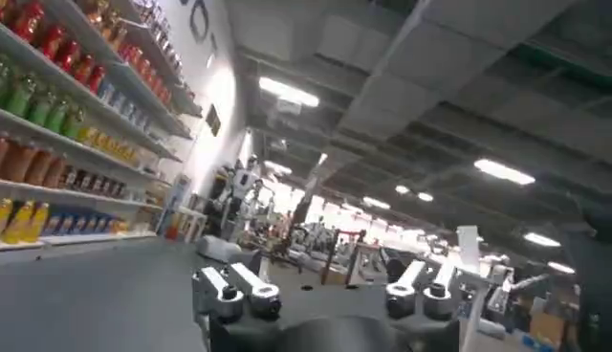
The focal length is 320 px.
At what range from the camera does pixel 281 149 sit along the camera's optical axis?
957.2 cm

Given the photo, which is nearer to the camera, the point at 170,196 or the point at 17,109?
the point at 17,109

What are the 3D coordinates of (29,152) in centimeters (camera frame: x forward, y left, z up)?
(169.1, 151.5, 16.0)

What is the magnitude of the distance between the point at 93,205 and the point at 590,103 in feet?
18.130

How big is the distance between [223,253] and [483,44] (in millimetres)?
4471

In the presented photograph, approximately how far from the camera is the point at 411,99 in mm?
4611

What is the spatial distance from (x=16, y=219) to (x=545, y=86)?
5.129 metres

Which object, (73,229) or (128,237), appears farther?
(128,237)

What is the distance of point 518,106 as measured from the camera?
4272mm

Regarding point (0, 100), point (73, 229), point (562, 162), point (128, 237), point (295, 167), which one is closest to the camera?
point (0, 100)

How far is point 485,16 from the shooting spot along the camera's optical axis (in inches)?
108.50

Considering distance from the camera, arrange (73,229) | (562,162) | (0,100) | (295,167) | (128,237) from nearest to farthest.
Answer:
(0,100), (73,229), (128,237), (562,162), (295,167)

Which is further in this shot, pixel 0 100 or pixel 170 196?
pixel 170 196

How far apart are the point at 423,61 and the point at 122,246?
4.030 metres

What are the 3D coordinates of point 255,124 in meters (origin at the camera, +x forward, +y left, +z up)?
(8.848, 1.508, 1.601)

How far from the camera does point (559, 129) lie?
438.3 centimetres

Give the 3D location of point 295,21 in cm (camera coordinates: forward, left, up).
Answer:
(441.0, 19.4, 224.5)

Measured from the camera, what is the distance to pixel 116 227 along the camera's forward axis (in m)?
3.450

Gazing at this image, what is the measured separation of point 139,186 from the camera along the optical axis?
3.862 m

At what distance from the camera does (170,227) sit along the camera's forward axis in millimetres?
5242

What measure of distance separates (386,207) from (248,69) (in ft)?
16.138

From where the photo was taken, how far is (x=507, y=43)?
116.06 inches

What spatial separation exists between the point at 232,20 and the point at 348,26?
1.983 metres
